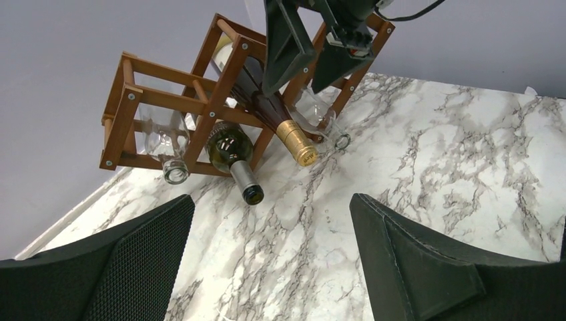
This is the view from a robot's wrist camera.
Prompt: So how far away from us is the table seen at (294, 207) in this picture?
[A] 45.9 centimeters
[B] 26.6 centimeters
Response: A

Prompt: So how far away from us is the point at (430, 85) in this picture?
[A] 25.6 centimeters
[B] 88.3 centimeters
[C] 58.4 centimeters
[D] 38.6 centimeters
Response: C

Prompt: So how far away from us is the point at (474, 213) in this picture?
[A] 56.2 centimeters
[B] 38.6 centimeters
[C] 81.9 centimeters
Response: B

Prompt: So how far away from us is the point at (101, 194) in this picture?
[A] 109.4 centimeters
[B] 372.9 centimeters
[C] 202.0 centimeters
[D] 59.3 centimeters
Response: D

Prompt: So how far away from us is the point at (180, 124) in this picture?
[A] 11.3 centimeters
[B] 5.8 centimeters
[C] 43.5 centimeters
[D] 22.2 centimeters
Response: C

Prompt: So how far away from us is the point at (27, 215) in this picture?
[A] 30.5 centimeters
[B] 90.5 centimeters
[C] 155.8 centimeters
[D] 52.6 centimeters
Response: D

Prompt: Where along the depth axis is the point at (353, 151), counting from the camera?
[A] 51.2 centimeters
[B] 28.7 centimeters
Response: A

